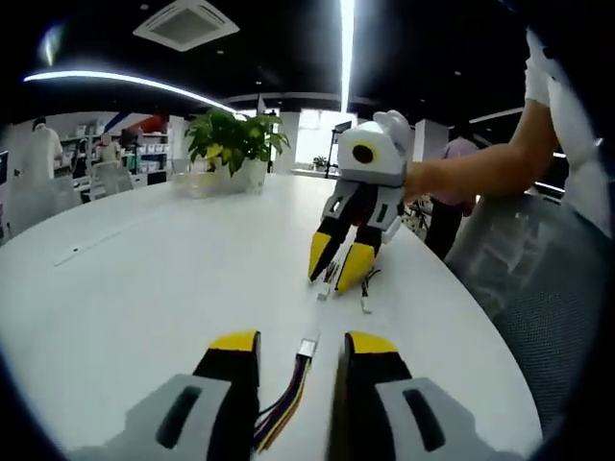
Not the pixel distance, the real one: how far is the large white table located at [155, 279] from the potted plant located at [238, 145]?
Approximately 56.7 centimetres.

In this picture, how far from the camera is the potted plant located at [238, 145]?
Approximately 60.5 centimetres.

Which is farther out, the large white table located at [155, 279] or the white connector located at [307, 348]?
The large white table.

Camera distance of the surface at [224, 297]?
Approximately 16.8 centimetres.

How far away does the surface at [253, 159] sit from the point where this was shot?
Approximately 64.9 centimetres.

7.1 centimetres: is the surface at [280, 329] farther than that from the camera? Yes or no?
Yes.

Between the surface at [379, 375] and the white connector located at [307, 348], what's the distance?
Approximately 7.0 centimetres.

